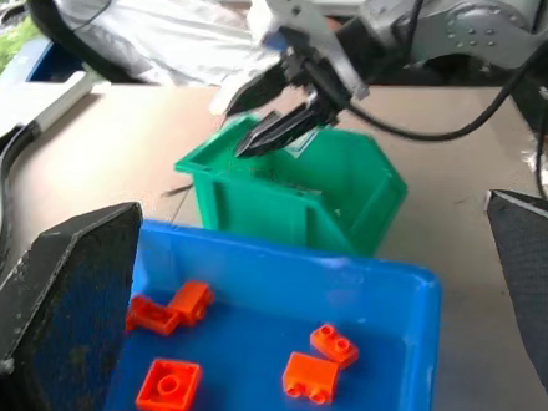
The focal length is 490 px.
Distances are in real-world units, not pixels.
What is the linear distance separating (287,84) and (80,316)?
0.338 m

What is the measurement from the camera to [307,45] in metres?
0.313

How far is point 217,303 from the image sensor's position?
0.368 metres

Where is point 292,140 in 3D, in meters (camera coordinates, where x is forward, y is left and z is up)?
(0.365, -0.013, 0.048)

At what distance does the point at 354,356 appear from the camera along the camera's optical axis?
31.4cm

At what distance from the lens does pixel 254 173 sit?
0.496m

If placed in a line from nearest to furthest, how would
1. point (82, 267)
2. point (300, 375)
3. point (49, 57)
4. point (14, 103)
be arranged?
point (82, 267) < point (300, 375) < point (14, 103) < point (49, 57)

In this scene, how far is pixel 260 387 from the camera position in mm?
305

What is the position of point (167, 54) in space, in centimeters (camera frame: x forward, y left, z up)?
(107.9, 23.5, 33.4)

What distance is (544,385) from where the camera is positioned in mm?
83

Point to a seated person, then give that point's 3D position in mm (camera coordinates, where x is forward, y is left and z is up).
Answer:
(146, 10), at (1069, 280, 429)

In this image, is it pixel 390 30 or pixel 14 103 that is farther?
pixel 14 103

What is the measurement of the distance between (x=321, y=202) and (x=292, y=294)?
6.7 cm

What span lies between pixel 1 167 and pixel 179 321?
0.317 meters

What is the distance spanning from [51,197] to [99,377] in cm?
47.8

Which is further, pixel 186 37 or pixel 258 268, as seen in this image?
pixel 186 37

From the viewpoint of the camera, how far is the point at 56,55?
1.076 meters

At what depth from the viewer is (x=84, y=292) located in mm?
73
